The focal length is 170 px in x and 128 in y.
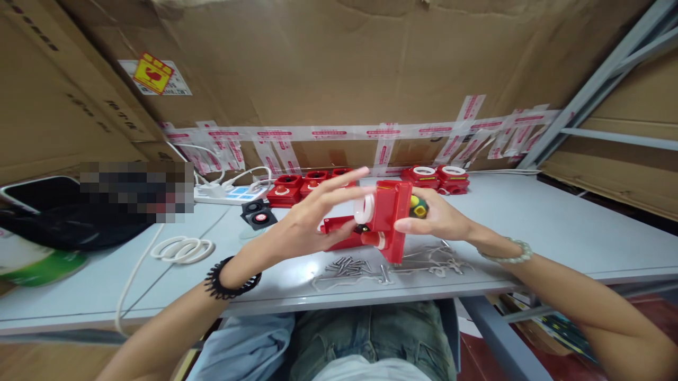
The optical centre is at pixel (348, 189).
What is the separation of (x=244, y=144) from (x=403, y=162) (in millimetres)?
451

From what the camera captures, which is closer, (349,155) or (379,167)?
(349,155)

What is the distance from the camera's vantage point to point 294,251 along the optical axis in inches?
6.65

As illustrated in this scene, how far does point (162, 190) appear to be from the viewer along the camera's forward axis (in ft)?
1.363

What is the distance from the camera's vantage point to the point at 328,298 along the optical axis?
0.224 m

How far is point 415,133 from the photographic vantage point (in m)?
0.420

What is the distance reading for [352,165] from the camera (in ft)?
1.658

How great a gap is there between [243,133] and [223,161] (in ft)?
0.477

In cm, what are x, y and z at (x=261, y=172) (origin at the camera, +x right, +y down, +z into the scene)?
(-26.7, -7.0, 51.0)

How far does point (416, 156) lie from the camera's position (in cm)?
49.5

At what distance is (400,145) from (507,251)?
0.364 meters

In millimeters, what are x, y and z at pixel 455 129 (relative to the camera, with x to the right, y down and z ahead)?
(269, -200, 421)

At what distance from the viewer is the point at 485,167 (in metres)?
0.581

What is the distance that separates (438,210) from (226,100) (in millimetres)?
495

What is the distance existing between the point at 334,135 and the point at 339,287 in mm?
401

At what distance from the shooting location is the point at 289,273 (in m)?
0.261

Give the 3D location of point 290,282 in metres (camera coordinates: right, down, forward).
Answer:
(-0.086, 0.181, 0.246)

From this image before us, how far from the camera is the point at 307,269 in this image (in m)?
0.264

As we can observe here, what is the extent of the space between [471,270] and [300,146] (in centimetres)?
47.7
